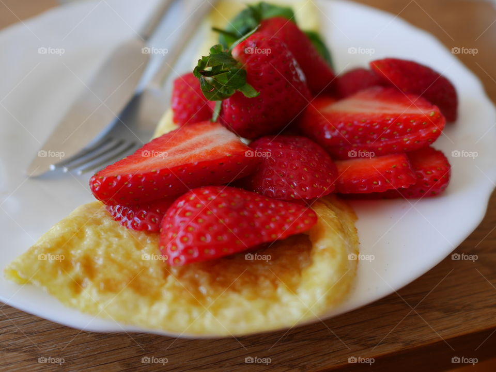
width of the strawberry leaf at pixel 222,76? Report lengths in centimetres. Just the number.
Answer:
1.7
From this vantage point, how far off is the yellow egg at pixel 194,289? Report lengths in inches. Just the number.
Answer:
6.8
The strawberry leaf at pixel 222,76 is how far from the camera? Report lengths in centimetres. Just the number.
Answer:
19.0
